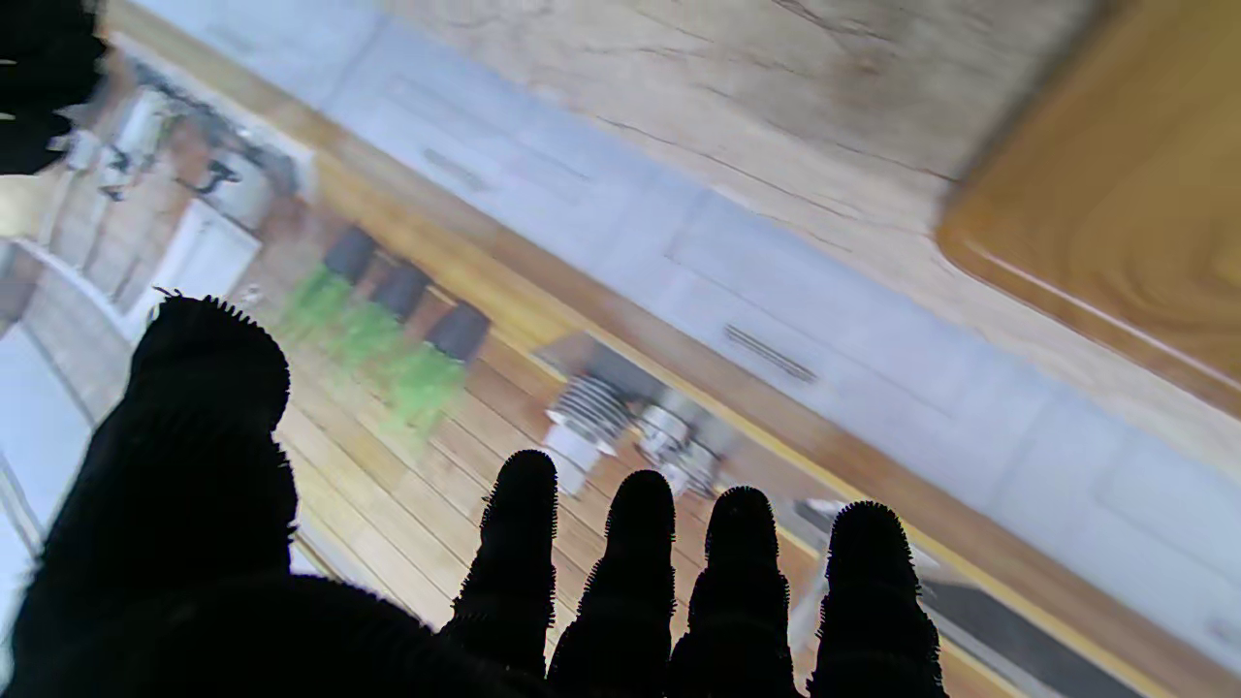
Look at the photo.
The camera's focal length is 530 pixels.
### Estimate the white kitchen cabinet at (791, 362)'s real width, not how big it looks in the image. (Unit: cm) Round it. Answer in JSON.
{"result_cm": 5}

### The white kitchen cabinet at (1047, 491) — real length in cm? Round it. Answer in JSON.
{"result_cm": 10}

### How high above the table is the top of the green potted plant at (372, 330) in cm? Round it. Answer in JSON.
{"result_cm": 31}

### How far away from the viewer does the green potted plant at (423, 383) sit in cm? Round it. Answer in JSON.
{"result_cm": 48}

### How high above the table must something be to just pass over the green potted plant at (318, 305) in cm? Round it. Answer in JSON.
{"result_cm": 33}

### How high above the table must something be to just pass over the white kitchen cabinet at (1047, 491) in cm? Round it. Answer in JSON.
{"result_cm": 8}

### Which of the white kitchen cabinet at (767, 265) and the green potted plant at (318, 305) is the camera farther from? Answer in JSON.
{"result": "green potted plant"}

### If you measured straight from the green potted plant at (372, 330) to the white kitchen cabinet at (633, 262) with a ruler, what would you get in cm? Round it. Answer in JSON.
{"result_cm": 26}

